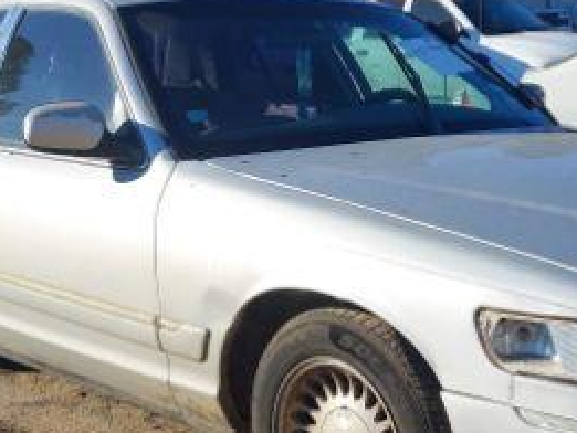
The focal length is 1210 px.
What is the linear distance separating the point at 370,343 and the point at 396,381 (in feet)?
0.40

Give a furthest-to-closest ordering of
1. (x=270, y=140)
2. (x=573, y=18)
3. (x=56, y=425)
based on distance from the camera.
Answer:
(x=573, y=18) → (x=56, y=425) → (x=270, y=140)

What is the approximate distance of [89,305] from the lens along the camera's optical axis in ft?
13.0

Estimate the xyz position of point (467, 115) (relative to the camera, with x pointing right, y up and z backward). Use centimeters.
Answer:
(65, 36, -442)

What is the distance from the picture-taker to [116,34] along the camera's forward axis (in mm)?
4125

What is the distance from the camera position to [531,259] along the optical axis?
9.31 ft

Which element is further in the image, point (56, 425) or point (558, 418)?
point (56, 425)

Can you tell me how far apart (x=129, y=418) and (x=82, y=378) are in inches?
20.3

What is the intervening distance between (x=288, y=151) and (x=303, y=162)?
17 cm

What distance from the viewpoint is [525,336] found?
2756 millimetres

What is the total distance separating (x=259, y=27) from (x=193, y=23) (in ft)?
0.77

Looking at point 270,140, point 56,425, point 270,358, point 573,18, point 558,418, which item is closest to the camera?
point 558,418

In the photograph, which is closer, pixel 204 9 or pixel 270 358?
pixel 270 358

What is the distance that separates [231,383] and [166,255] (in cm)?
43

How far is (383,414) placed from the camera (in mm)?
3107

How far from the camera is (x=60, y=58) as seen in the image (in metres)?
4.36

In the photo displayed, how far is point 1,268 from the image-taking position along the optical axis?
14.4ft

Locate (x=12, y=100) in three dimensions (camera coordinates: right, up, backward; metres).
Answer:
(-0.99, 0.41, -4.55)

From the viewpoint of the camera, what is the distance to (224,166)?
12.1 feet

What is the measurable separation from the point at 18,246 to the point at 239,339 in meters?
1.11

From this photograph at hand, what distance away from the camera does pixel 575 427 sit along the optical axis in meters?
2.64

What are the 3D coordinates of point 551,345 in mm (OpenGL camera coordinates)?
(598, -292, -2711)

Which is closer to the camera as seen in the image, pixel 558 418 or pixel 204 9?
pixel 558 418
